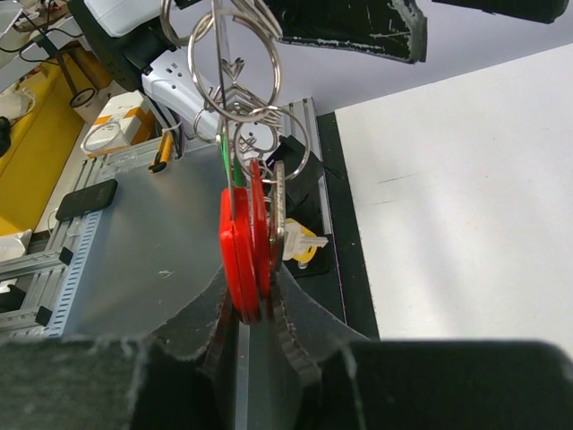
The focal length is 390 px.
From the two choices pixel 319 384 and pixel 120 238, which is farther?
pixel 120 238

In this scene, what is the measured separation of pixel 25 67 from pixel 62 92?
2.264 meters

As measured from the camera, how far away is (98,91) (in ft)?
8.301

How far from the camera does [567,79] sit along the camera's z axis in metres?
0.622

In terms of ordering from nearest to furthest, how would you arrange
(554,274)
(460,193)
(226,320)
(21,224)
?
1. (226,320)
2. (554,274)
3. (460,193)
4. (21,224)

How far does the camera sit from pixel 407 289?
0.490 m

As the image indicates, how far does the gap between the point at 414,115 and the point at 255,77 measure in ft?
1.006

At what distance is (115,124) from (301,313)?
1.332 m

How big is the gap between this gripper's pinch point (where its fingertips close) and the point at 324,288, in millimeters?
387

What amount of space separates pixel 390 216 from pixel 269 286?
480mm

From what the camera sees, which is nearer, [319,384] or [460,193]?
[319,384]

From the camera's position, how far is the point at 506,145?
0.580 m

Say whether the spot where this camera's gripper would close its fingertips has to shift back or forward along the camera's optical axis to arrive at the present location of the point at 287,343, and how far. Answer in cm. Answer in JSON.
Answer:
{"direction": "back", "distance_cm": 7.6}

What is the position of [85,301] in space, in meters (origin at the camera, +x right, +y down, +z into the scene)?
(-0.345, 0.148, 0.634)

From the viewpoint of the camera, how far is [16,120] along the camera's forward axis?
7.432 ft

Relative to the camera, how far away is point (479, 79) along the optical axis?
2.227 ft

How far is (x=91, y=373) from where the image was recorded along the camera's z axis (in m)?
0.030

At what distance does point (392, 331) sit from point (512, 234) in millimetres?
193

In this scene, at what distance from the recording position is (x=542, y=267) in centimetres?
46.2

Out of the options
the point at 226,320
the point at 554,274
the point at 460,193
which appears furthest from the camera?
the point at 460,193

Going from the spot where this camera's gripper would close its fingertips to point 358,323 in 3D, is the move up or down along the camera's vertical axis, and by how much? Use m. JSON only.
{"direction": "down", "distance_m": 0.115}

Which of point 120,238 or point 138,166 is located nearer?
point 120,238

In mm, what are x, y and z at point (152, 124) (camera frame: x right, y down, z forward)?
(-466, -312, 1310)

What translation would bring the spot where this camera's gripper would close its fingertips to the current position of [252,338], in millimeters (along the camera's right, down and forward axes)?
(-33, 144, 359)

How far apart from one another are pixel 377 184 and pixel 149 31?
1.255ft

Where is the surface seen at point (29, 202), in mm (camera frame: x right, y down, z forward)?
(-1471, -74, 2088)

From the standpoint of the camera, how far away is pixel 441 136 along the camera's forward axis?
2.049 ft
